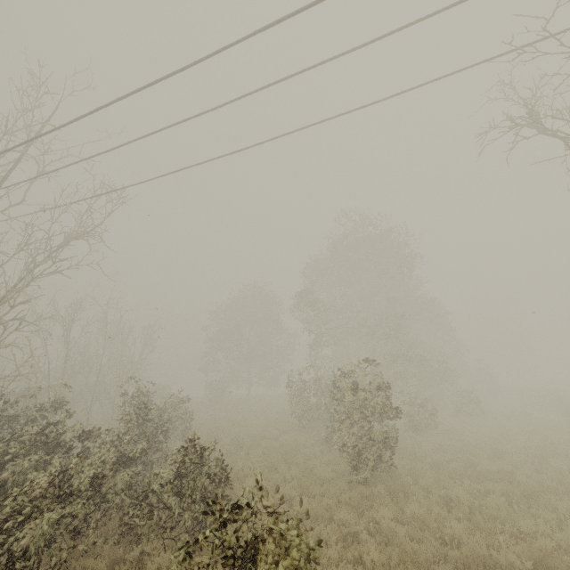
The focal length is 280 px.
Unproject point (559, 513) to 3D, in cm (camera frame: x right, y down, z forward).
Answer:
(709, 590, 736)

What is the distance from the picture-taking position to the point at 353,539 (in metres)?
7.26

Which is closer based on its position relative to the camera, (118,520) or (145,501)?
(145,501)

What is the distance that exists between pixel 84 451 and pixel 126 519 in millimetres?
3511

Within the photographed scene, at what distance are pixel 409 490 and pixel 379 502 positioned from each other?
4.95 feet

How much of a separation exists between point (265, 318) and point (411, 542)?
32.7 m

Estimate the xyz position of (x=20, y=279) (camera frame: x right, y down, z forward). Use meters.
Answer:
(-9.97, -0.22, 10.76)

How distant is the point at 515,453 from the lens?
497 inches

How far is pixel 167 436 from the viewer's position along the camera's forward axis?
11570 millimetres

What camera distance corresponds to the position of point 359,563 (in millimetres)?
6246

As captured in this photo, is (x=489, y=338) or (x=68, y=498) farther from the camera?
(x=489, y=338)

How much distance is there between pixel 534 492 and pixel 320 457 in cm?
739

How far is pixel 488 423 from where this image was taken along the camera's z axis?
18.8m

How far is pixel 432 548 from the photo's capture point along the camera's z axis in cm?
625

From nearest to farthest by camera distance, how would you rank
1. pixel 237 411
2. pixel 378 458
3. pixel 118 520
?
pixel 118 520
pixel 378 458
pixel 237 411

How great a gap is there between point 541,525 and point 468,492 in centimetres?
240

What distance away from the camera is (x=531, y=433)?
1602 cm

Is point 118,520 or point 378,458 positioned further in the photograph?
point 378,458

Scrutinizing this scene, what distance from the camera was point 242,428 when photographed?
18672mm

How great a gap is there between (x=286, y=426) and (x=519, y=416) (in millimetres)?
18129

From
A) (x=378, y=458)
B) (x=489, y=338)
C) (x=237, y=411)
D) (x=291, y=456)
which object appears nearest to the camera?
(x=378, y=458)
